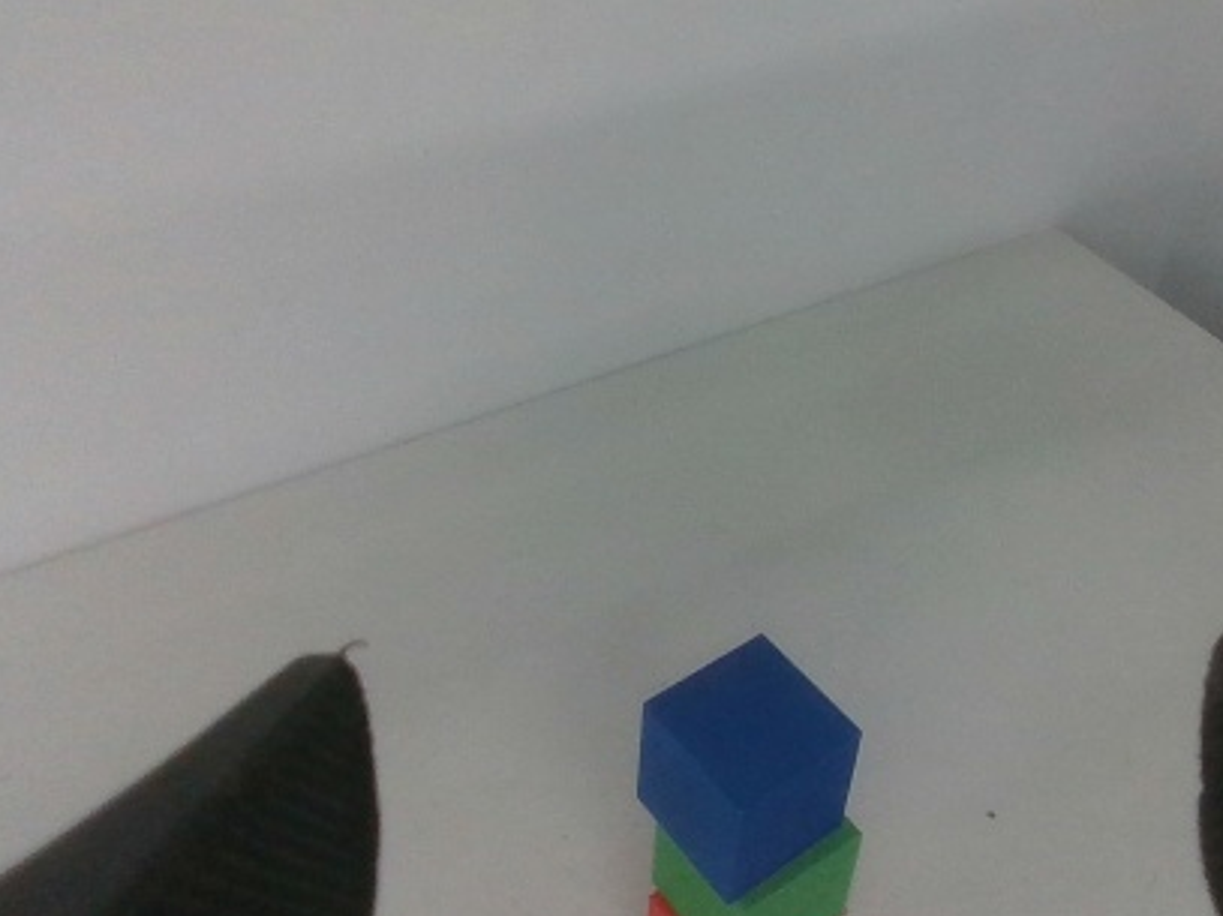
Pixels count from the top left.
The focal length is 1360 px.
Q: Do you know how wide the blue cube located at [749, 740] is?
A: 0.072 meters
